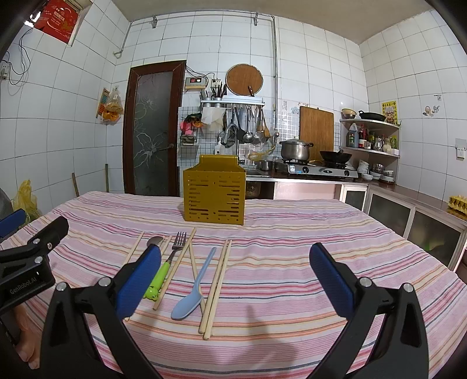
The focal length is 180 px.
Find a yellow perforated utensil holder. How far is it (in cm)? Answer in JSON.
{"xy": [213, 184], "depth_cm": 42.3}
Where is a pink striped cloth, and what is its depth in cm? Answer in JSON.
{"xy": [276, 323], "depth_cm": 15.7}
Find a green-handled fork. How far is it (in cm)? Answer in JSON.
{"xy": [151, 294], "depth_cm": 18.5}
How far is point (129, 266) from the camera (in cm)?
7.3
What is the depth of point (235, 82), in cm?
152.6
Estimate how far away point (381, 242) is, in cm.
29.9
